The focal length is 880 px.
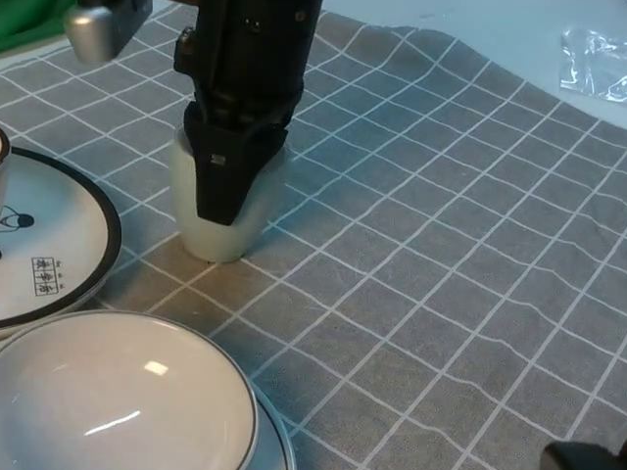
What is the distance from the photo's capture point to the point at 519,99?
0.858 meters

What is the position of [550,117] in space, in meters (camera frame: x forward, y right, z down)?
(0.838, 0.217, -0.107)

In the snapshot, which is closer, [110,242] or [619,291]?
[110,242]

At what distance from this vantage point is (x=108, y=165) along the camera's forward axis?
0.637 meters

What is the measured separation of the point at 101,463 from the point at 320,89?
469mm

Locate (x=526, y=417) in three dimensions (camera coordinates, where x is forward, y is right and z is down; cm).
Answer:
(50.8, 12.1, 10.5)

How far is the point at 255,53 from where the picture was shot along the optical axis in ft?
1.445

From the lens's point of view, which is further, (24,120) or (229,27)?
(24,120)

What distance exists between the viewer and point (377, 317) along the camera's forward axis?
1.823 ft

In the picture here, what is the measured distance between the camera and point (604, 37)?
3.415 ft

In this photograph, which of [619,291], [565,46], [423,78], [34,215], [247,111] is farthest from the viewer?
[565,46]

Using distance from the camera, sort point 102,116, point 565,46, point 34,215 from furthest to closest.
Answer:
point 565,46 → point 102,116 → point 34,215

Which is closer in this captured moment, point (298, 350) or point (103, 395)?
point (103, 395)

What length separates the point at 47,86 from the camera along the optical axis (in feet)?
2.335

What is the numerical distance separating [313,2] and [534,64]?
0.561 metres

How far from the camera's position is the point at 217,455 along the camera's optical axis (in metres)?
0.396

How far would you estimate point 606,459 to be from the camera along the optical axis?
108 mm

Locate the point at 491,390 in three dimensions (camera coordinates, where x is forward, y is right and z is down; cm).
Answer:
(52.1, 10.4, 9.1)

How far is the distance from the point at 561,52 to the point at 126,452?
2.404ft

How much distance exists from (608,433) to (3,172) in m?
0.369

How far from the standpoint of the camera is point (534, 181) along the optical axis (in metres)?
0.737

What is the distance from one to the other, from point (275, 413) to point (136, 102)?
1.185ft

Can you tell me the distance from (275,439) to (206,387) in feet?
0.146
